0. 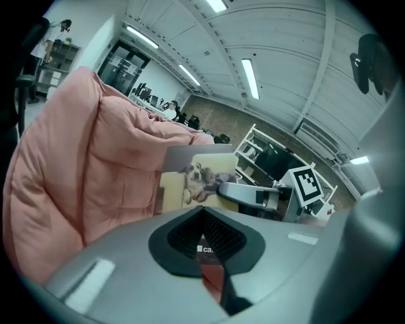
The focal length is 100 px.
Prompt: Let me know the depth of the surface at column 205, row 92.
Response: 4.40 m, roughly.

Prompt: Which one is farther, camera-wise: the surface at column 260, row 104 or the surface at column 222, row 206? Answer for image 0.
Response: The surface at column 260, row 104 is deeper.

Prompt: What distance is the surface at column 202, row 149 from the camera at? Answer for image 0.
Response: Somewhere near 0.21 m.

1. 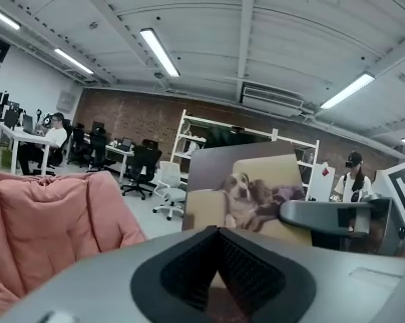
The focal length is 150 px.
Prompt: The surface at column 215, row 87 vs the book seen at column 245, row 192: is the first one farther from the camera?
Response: yep

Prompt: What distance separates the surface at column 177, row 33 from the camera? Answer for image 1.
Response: Around 2.00 m.

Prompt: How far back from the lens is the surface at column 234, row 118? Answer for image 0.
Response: Roughly 3.72 m from the viewpoint.

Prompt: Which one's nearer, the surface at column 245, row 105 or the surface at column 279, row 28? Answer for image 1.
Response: The surface at column 279, row 28 is closest.

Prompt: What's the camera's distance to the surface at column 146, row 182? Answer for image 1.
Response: About 3.00 m from the camera.

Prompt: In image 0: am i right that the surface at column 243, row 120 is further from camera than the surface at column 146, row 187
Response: yep

